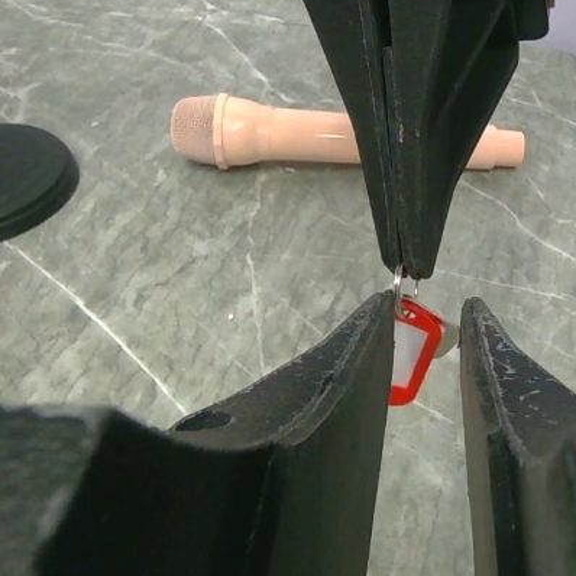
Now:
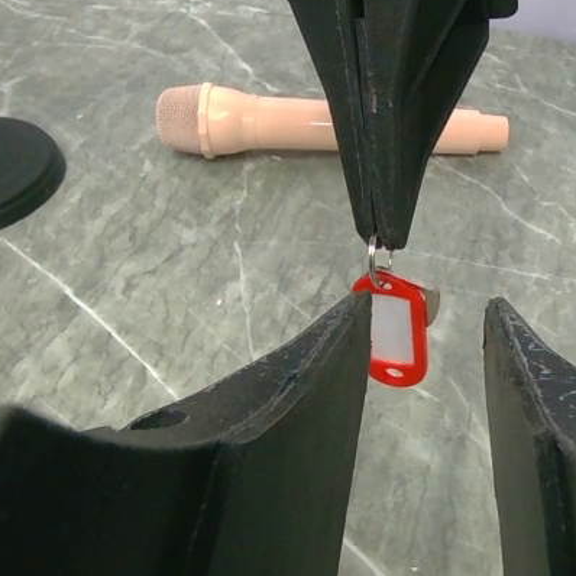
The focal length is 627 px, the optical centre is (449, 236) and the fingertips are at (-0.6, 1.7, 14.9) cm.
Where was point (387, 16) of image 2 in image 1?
[414, 45]
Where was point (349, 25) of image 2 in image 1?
[376, 54]
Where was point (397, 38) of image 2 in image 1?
[425, 67]
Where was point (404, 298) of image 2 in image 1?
[424, 330]
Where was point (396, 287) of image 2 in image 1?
[418, 317]
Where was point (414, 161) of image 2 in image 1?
[441, 190]
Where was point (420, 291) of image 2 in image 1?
[439, 323]
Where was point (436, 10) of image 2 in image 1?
[464, 36]
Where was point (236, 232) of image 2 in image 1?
[249, 244]
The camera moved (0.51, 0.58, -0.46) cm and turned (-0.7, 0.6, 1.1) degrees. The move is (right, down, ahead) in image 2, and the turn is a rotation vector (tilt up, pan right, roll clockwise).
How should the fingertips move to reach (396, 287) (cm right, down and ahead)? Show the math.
Same point in image 1: (418, 317)
Lens distortion: small
With the camera's turn undone = (418, 317) rotated by (0.7, -0.6, -1.1) degrees = (413, 310)
Parallax in y = 310 - 287 = 23 px
Pixels from centre = 310 - 236 = 74 px
Depth = (focal length * move down - pixels from centre * move ahead) / parallax = (627 * 0.58 - 74 * (-0.46)) / 23 = (363.66 - (-34.04)) / 23 = 397.7 / 23 = 17.3 cm
Right of the camera = (x - centre x) * depth / focal length = (396 - 449) * 17.3 / 627 = -1.5 cm
Down from the camera = (y - centre y) * depth / focal length = (287 - 236) * 17.3 / 627 = 1.4 cm
From the fingertips = (right, down, depth) - fingertips = (-1.5, 1.4, 17.3) - (-0.6, 1.7, 14.9) = (-0.9, -0.3, 2.4) cm
Would closing now pinch that exact spot? no
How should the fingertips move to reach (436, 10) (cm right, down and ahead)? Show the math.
Same point in image 1: (464, 36)
Lens distortion: small
With the camera's turn undone = (464, 36) rotated by (0.7, -0.6, -1.1) degrees = (454, 27)
Parallax in x = 454 - 436 = 18 px
Pixels from centre = 454 - 449 = 5 px
Depth = (focal length * move right - pixels from centre * move ahead) / parallax = (627 * 0.51 - 5 * (-0.46)) / 18 = (319.77 - (-2.3)) / 18 = 322.07 / 18 = 17.9 cm
Right of the camera = (x - centre x) * depth / focal length = (436 - 449) * 17.9 / 627 = -0.4 cm
Down from the camera = (y - centre y) * depth / focal length = (10 - 236) * 17.9 / 627 = -6.5 cm
From the fingertips = (right, down, depth) - fingertips = (-0.4, -6.5, 17.9) - (-0.6, 1.7, 14.9) = (0.2, -8.2, 3.0) cm
Would closing now pinch that exact spot? no
